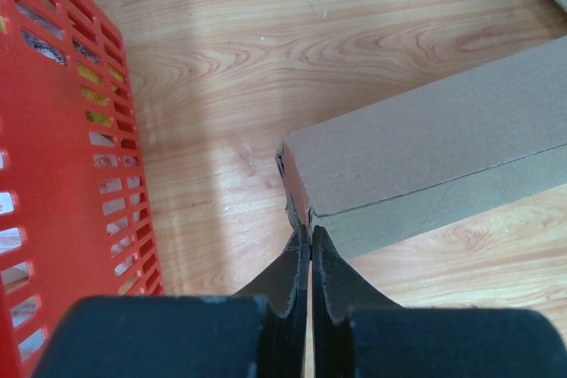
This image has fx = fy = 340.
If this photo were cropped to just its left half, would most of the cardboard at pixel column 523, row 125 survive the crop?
no
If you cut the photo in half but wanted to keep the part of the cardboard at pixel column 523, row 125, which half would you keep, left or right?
right
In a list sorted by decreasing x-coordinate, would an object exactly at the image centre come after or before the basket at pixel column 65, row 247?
before
